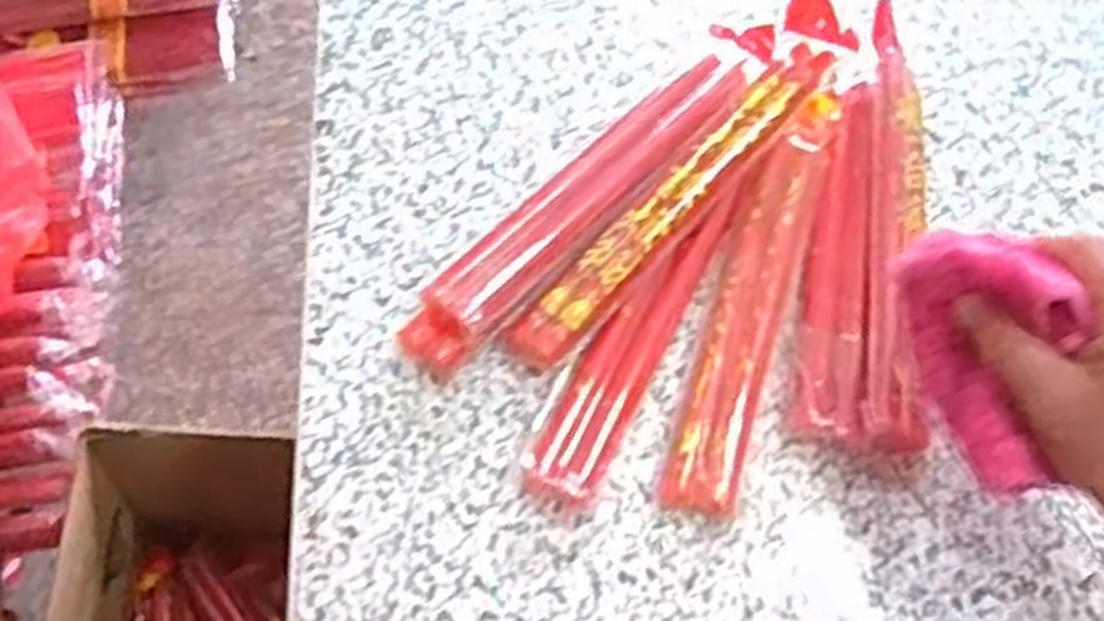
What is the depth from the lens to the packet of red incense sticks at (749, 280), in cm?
61.7
